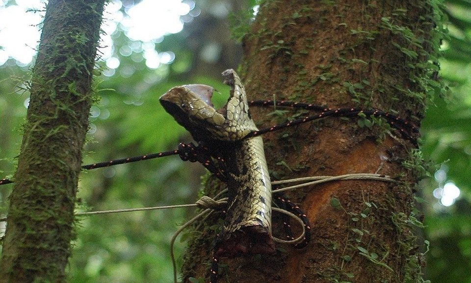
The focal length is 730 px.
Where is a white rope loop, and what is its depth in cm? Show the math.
Position in the image: (297, 219)
Endpoints: (284, 209), (295, 243)
Size in pixels = sqrt((295 - 284)^2 + (243 - 209)^2) = 36 px
True size ≈ 3.5 cm
Distance = focal length * true size / size in pixels = 730 * 3.5 / 36 = 71.0 cm
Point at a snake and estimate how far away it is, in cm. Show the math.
Position in the image: (230, 160)
Endpoints: (205, 85), (261, 252)
Size in pixels = sqrt((261 - 205)^2 + (252 - 85)^2) = 176 px
True size ≈ 17.2 cm
Distance = focal length * true size / size in pixels = 730 * 17.2 / 176 = 71.3 cm
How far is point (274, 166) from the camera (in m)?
0.764
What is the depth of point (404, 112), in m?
0.782
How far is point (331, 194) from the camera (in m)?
0.729
